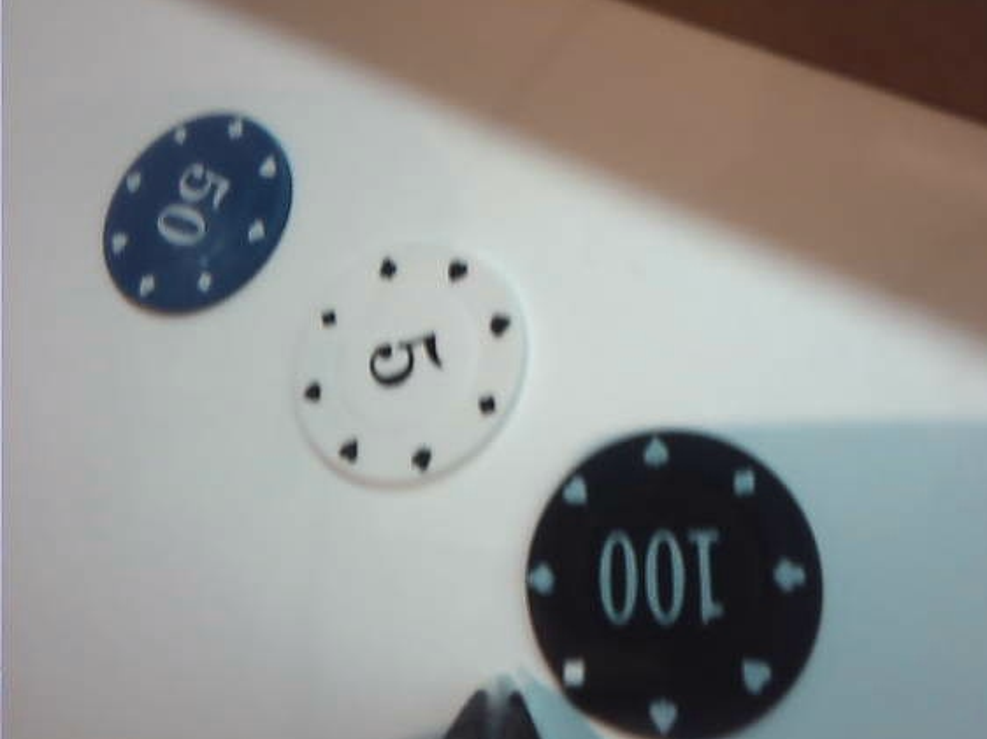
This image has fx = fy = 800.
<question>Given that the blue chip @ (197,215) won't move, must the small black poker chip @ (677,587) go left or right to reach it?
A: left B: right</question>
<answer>A</answer>
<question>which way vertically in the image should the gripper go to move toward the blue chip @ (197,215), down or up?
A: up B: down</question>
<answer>A</answer>
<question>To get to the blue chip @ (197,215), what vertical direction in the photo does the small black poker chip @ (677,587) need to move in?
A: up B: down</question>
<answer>A</answer>
